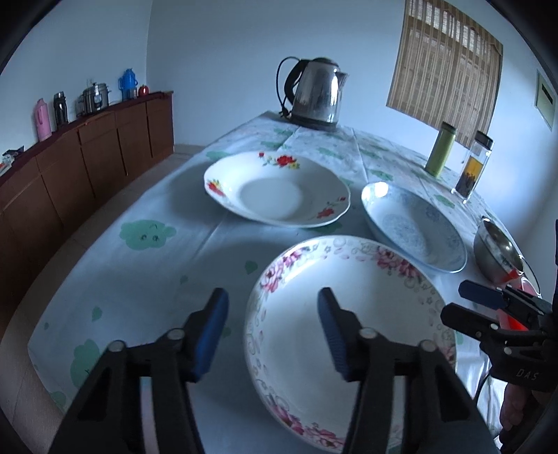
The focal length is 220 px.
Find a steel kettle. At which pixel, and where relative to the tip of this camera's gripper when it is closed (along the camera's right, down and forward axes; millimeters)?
[314,94], offset (129, -474, 407)

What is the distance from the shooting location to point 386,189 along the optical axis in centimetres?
28.8

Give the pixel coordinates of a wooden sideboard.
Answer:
(70, 175)

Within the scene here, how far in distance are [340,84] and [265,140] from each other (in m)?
0.34

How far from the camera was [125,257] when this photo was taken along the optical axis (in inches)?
6.68

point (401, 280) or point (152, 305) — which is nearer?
point (152, 305)

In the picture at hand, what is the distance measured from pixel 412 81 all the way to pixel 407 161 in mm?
1523

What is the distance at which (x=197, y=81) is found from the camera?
1.63m

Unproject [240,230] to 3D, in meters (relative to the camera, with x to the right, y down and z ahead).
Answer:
(-0.033, -0.009, 0.218)

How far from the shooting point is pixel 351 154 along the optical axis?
0.45 m

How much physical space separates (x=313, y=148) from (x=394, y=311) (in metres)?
0.39

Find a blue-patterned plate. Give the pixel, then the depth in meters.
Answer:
(415, 227), 0.265 meters

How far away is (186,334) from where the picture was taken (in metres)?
0.07

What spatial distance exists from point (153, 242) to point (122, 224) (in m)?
0.06

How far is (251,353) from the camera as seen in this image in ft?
0.34

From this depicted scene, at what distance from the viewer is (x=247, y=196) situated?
0.853 ft

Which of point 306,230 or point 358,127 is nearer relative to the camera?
point 306,230

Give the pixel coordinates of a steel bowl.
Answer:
(497, 255)

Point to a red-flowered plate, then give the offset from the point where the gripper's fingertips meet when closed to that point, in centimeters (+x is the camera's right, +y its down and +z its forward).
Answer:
(276, 189), offset (0.5, -10.1, 15.0)

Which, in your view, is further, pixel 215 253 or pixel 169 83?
pixel 169 83

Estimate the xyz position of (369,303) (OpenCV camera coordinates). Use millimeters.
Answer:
(84, 57, 167)

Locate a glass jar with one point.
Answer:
[473,168]

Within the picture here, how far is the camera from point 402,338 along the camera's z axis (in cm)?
14.2
